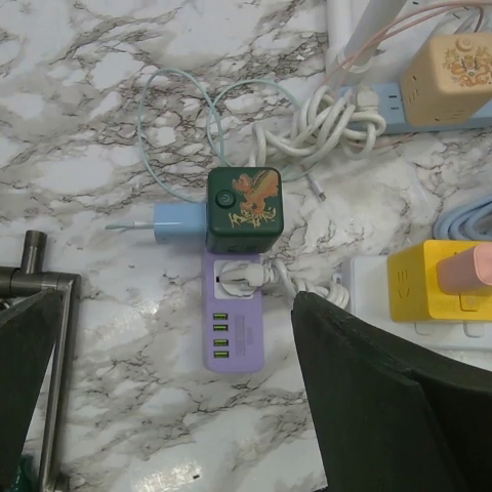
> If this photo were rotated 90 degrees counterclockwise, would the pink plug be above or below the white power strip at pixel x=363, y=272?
Above
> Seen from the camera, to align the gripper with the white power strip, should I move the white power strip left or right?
Left
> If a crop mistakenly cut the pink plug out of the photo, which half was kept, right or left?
Left
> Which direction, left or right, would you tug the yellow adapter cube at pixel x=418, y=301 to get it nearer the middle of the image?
Left
